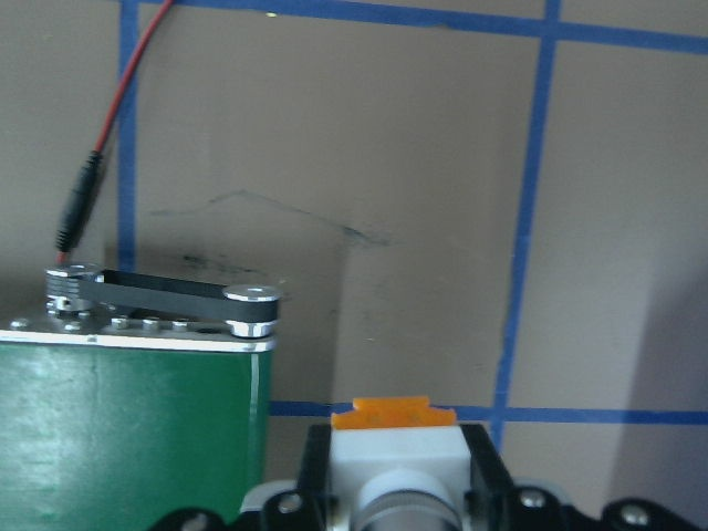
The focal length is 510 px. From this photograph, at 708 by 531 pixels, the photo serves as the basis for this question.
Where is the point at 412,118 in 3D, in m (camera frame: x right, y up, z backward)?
(0.031, 0.086, -0.301)

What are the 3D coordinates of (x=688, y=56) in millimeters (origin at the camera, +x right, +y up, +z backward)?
(200, 126, -307)

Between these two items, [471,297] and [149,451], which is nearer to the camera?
[149,451]

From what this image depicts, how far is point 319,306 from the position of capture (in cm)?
31.7

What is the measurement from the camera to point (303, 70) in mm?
291

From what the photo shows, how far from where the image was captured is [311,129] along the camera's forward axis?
11.69 inches

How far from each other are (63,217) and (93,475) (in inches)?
5.56

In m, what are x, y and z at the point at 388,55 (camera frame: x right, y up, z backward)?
(0.017, 0.120, -0.293)

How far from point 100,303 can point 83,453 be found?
0.242 ft

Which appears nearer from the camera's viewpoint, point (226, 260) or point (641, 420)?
point (226, 260)

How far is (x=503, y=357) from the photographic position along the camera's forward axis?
33.4 cm

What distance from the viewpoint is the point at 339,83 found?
0.293m

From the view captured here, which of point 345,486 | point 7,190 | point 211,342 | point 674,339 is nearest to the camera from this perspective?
point 345,486

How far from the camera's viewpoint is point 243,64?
287 millimetres

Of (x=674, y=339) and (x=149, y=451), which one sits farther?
(x=674, y=339)

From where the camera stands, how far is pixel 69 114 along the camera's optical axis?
284 millimetres

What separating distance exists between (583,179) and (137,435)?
11.44 inches

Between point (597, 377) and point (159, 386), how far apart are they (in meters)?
0.274

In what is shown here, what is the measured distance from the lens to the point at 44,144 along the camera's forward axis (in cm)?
28.6

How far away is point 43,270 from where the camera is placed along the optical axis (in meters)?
0.298

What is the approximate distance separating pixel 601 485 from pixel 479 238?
20.0 cm

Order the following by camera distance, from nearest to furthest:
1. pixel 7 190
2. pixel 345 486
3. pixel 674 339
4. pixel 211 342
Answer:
pixel 345 486, pixel 211 342, pixel 7 190, pixel 674 339

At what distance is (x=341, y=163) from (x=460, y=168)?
7.2 cm
